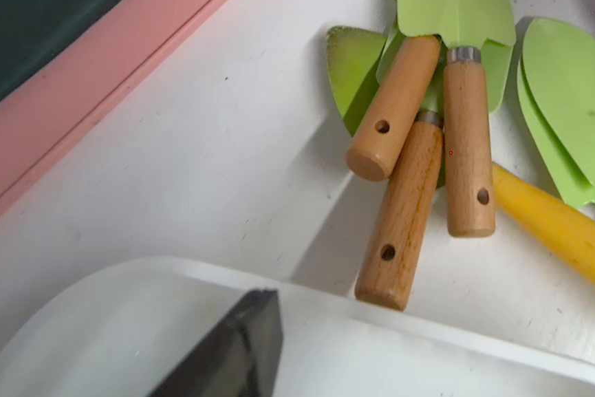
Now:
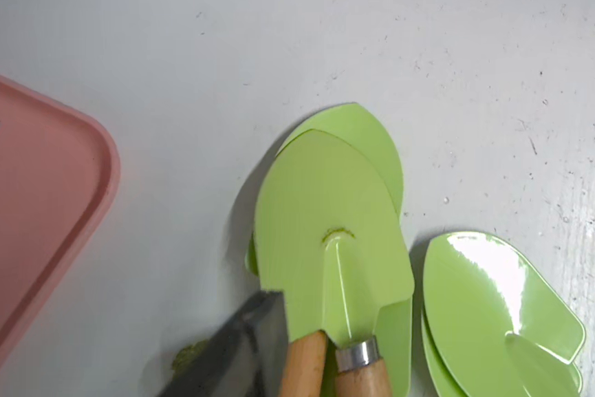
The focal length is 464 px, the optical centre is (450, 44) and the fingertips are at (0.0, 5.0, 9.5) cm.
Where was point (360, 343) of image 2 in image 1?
[468, 48]
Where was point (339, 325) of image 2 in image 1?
[452, 37]
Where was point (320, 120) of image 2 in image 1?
out of view
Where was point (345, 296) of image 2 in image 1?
[459, 21]
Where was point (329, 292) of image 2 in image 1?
[447, 14]
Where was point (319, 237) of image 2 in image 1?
out of view
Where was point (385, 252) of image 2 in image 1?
[494, 7]
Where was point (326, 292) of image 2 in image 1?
[445, 13]
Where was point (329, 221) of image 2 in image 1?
out of view
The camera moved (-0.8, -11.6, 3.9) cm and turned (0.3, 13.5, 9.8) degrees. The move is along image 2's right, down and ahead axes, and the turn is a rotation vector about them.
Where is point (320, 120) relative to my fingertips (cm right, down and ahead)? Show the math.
In image 1: out of view, so can't triangulate
Estimated depth ≈ 27.1 cm
Right of the camera ≈ -7.6 cm
Down from the camera ≈ 4.2 cm
Offset = (right, down, depth) - fingertips = (-7.6, 4.2, 27.1) - (0.0, 5.0, 9.5) = (-7.6, -0.8, 17.6) cm
Would the fingertips close on that exact spot? no
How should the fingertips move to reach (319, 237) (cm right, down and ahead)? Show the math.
In image 1: out of view, so can't triangulate
Estimated depth ≈ 22.7 cm
Right of the camera ≈ -6.4 cm
Down from the camera ≈ 8.8 cm
Offset = (right, down, depth) - fingertips = (-6.4, 8.8, 22.7) - (0.0, 5.0, 9.5) = (-6.4, 3.8, 13.2) cm
Would the fingertips close on that exact spot? no
